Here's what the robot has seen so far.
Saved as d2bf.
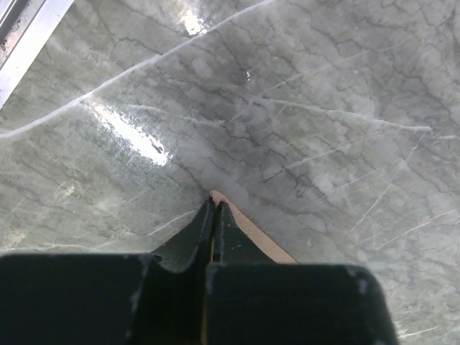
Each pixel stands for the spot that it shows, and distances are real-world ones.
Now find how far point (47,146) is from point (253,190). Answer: 105 millimeters
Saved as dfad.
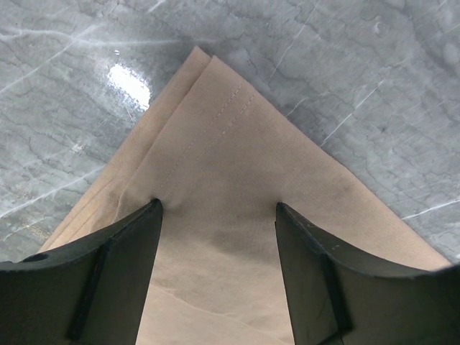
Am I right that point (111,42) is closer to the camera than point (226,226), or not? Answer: yep
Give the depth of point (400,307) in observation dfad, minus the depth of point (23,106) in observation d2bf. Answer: -82 millimeters
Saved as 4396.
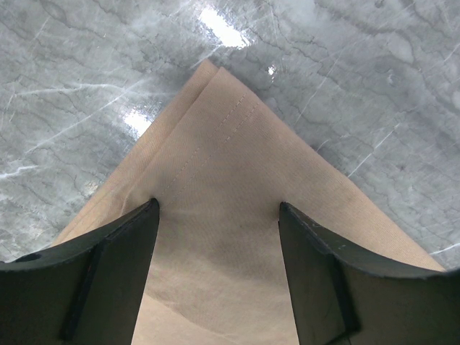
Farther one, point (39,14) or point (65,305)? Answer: point (39,14)
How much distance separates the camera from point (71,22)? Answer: 126 millimeters
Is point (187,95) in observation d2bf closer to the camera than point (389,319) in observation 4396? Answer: nope
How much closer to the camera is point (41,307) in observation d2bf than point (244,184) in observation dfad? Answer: 119 millimeters
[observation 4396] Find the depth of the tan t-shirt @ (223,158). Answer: 147 millimeters
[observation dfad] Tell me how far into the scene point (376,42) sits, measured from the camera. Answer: 117 millimeters
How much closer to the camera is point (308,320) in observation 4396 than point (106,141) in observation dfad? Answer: 42 millimeters
